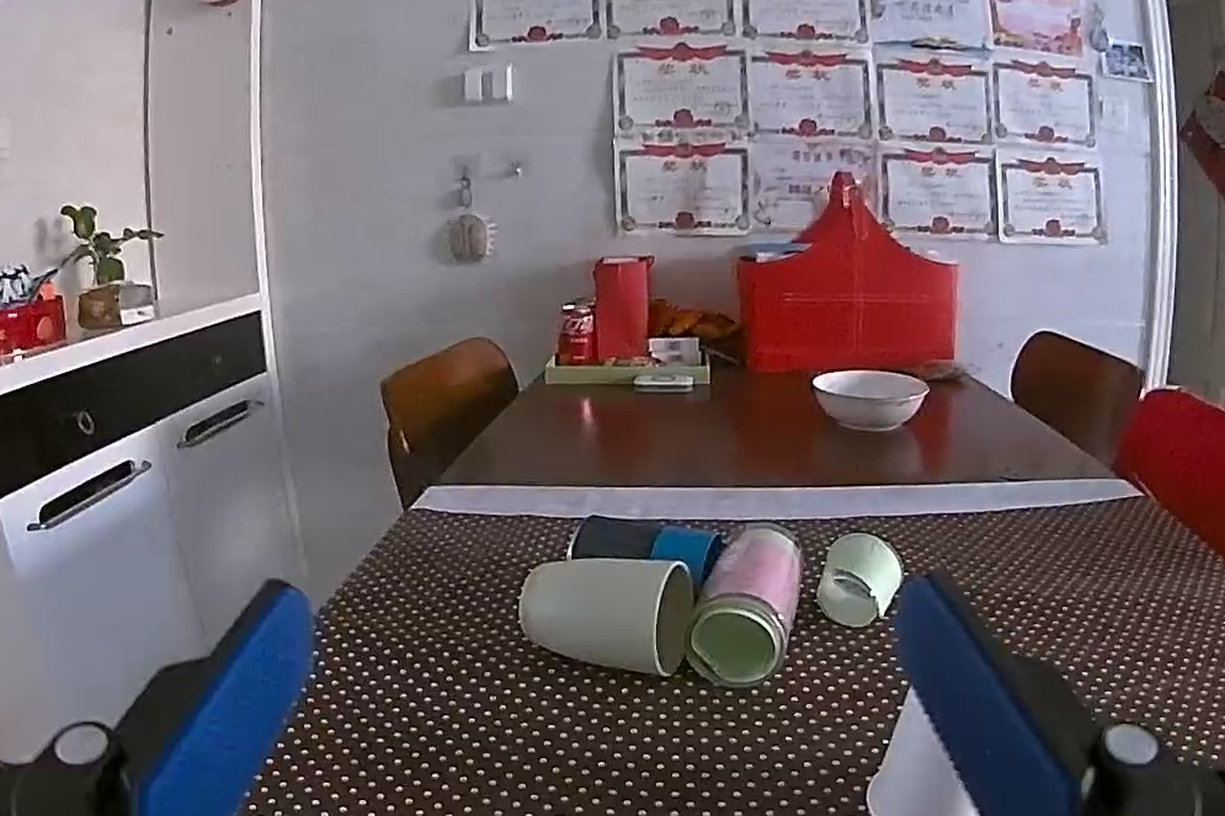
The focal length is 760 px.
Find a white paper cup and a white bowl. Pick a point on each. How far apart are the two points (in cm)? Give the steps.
White paper cup: at (597, 609), depth ≈ 49.3 cm
White bowl: at (891, 399), depth ≈ 100.3 cm
Gap across the image ≈ 42.6 cm
Depth gap = 100.3 - 49.3 = 51.0 cm
Distance = √(gap across the image² + depth gap²) = √(42.6² + 51.0²) = 66.5 cm
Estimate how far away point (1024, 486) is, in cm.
79.3
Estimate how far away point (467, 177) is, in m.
1.616
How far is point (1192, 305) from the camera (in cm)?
210.8
